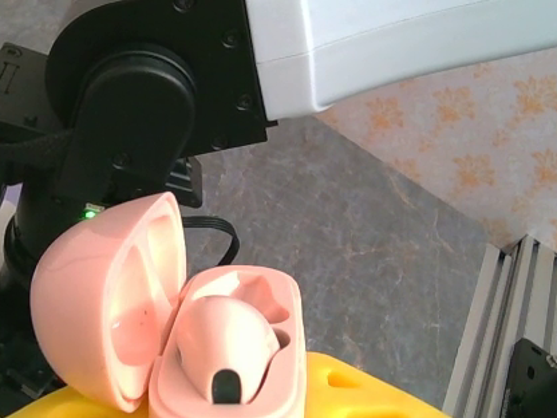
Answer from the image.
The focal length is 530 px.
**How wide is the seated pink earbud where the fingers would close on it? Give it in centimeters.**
roughly 1.3cm

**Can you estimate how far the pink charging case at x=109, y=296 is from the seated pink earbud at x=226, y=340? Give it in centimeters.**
roughly 1.5cm

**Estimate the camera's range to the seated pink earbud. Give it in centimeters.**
roughly 6.4cm

